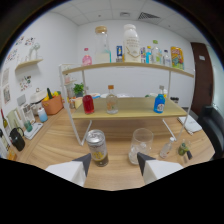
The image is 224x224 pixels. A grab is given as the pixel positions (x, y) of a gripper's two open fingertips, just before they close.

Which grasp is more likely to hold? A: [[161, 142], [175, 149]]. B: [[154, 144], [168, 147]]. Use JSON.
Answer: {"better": "A", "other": "finger_hits_object"}

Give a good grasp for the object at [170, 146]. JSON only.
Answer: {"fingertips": [[162, 144], [175, 146]]}

